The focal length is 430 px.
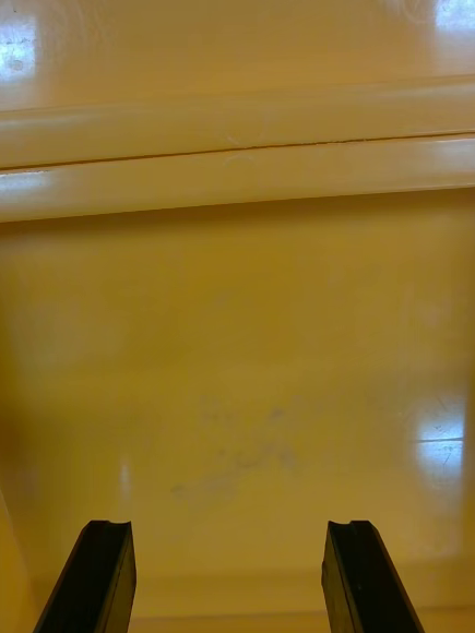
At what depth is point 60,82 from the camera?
177 mm

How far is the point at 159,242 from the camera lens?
0.657 feet

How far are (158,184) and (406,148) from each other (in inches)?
2.92

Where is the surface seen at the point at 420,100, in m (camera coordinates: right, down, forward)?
(0.052, -0.062, 0.124)

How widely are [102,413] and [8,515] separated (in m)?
0.096

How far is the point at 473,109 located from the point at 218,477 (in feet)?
0.683

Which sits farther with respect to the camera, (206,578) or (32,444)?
(206,578)

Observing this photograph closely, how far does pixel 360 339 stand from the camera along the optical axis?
0.712 feet

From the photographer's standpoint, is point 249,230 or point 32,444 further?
point 32,444

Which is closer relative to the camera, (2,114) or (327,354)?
(2,114)

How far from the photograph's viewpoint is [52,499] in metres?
0.248

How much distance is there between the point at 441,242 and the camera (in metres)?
0.202

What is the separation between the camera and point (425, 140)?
0.127 m

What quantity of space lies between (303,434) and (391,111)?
0.166 meters

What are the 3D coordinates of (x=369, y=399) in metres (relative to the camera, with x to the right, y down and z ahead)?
(0.070, 0.044, 0.229)

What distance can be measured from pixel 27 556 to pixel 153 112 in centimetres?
27.3

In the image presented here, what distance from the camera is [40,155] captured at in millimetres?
126

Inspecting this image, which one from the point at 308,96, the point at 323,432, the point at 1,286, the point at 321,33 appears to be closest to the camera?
the point at 308,96

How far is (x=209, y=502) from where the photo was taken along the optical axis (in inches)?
9.84

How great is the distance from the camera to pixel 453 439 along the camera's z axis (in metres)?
0.238

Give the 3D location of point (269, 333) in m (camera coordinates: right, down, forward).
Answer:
(0.016, 0.008, 0.215)

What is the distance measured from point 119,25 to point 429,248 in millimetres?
164

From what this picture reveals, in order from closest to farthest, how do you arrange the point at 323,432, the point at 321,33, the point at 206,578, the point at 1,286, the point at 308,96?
the point at 308,96 → the point at 321,33 → the point at 1,286 → the point at 323,432 → the point at 206,578
